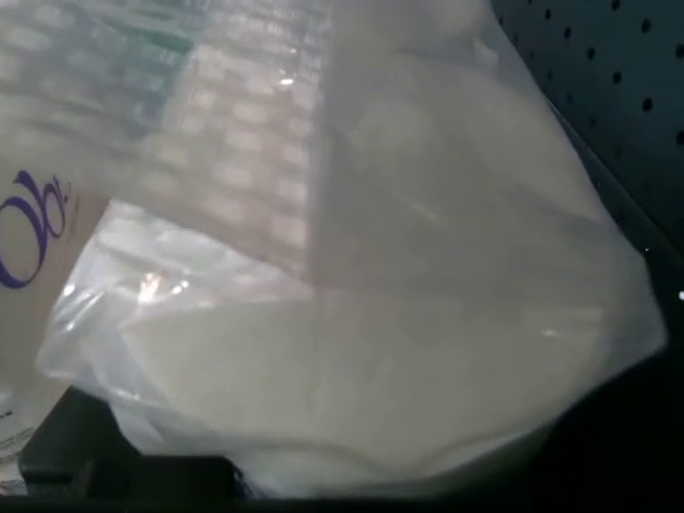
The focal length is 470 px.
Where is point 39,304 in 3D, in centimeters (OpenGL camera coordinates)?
(-7.8, -1.2, -11.3)

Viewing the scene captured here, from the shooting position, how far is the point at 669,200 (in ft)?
0.720

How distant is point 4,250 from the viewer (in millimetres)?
100

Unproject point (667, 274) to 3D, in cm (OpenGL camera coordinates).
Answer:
(14.3, -0.8, -22.0)

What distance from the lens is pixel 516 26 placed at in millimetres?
320

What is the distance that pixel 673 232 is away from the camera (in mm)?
217

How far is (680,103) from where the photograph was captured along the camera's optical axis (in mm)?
215

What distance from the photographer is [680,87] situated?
8.48 inches

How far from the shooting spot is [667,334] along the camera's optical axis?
218 millimetres

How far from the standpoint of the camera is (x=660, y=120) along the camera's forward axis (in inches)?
8.79

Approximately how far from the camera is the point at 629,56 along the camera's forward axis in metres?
0.239

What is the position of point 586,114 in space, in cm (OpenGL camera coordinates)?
(13.0, 7.6, -26.4)
